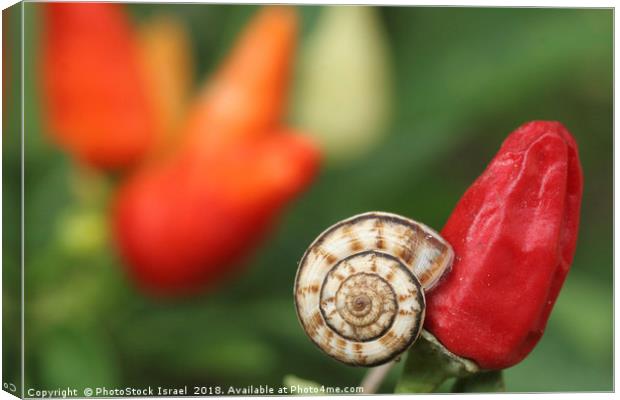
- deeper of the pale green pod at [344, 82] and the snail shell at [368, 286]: pale green pod
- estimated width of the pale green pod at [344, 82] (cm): 1.0
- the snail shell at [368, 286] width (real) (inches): 0.5
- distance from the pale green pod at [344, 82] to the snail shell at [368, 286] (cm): 5.0
